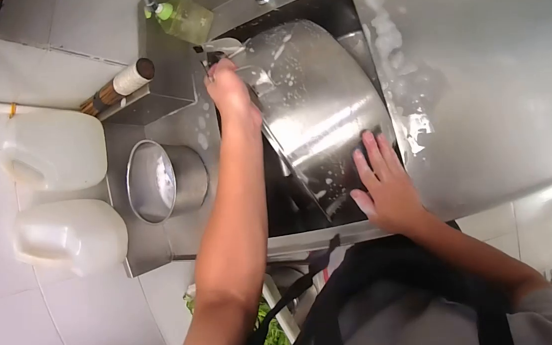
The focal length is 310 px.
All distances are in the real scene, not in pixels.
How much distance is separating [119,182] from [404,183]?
61.5cm

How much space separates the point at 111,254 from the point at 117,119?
0.341 metres

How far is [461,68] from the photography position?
0.436 metres

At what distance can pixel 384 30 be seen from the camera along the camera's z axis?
19.36 inches

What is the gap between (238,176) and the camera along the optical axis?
1.231 feet

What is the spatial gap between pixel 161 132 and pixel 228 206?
0.483m

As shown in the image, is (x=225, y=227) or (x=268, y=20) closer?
(x=225, y=227)

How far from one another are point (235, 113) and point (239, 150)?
0.047 metres

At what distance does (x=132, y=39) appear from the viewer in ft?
1.881

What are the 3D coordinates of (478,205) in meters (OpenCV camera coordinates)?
(0.356, 0.073, 0.465)

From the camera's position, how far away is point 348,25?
0.746 metres

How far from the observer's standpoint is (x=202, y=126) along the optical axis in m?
0.691

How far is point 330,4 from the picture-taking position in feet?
2.195

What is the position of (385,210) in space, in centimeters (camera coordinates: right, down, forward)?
(16.3, 6.2, 44.6)

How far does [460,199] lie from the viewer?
47.5 centimetres

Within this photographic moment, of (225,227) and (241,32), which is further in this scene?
(241,32)

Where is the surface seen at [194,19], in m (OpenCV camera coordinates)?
(-0.199, -0.335, 0.621)

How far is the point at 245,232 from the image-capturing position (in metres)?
0.362

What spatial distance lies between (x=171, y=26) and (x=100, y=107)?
0.249m

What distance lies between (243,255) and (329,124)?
0.226 metres
